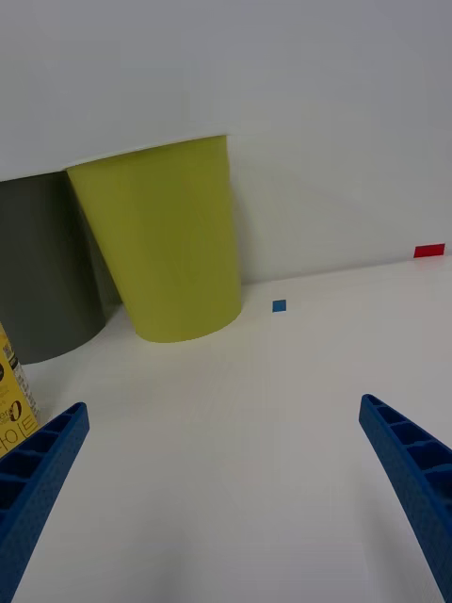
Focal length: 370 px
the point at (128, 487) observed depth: 26.8 centimeters.
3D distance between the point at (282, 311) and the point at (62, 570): 35.8 centimeters.
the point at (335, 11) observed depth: 44.8 centimeters.
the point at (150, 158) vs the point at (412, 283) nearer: The point at (150, 158).
